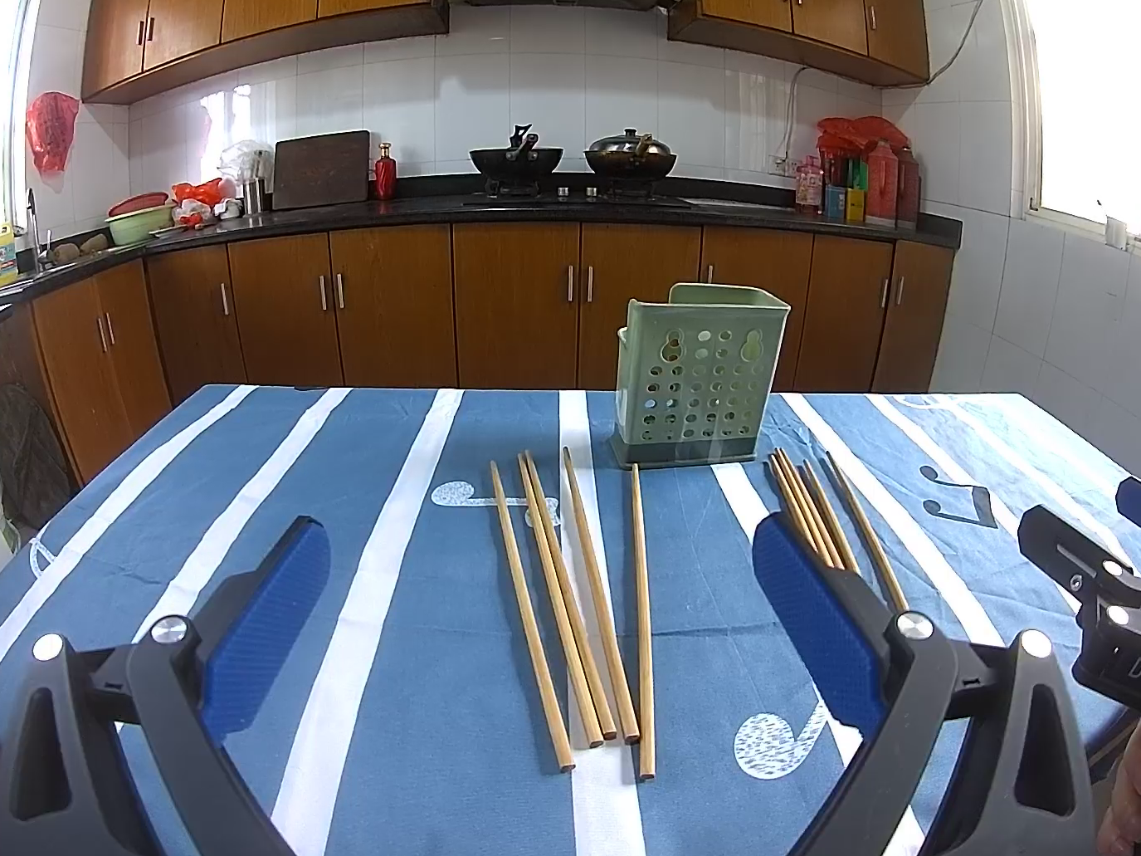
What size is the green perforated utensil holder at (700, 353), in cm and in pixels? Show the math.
True size: about 15.5 cm
Edge pixels: (696, 463), (706, 284)
Size in pixels = sqrt((706 - 696)^2 + (463 - 284)^2) = 179 px
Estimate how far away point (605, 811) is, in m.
0.160
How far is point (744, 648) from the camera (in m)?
0.243
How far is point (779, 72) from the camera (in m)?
1.770
